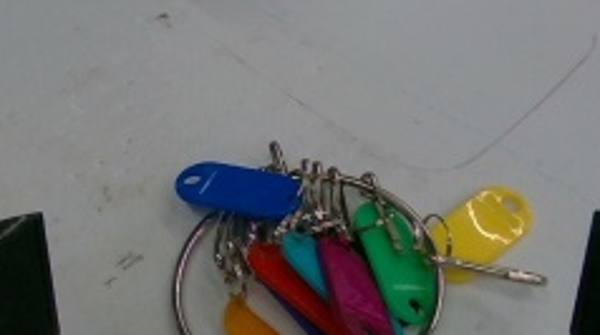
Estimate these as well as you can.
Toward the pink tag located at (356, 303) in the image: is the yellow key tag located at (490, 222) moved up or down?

Down.

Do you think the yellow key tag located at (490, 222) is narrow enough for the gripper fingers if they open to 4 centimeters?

Yep.

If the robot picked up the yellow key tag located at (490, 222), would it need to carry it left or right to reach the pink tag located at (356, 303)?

Left.

